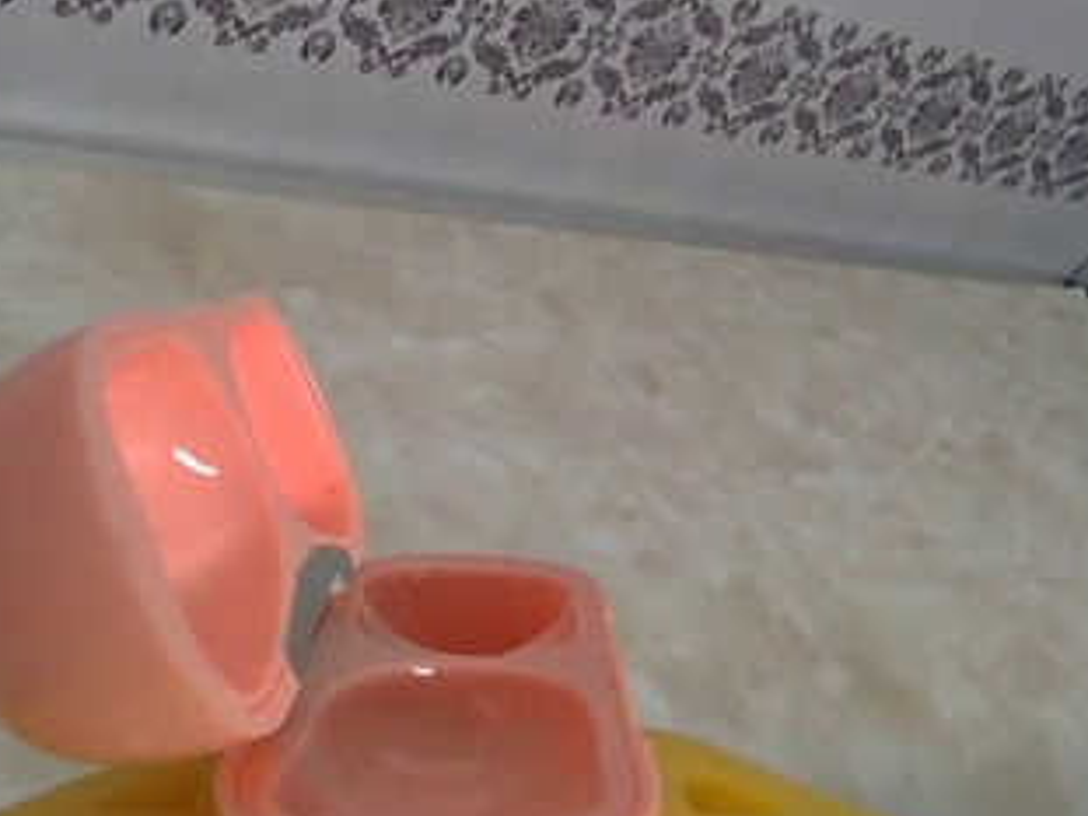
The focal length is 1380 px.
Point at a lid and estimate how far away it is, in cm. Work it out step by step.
Position in the image: (134, 516)
Opposite edges: (69, 337), (206, 749)
Size in pixels = √((206 − 69)² + (749 − 337)²) = 434 px
Actual size ≈ 2.0 cm
Depth = focal length × actual size ÷ size in pixels = 1380 × 2.0 ÷ 434 = 6.4 cm
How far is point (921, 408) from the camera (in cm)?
61.0
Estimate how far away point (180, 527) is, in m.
0.075
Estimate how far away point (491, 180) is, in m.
0.601
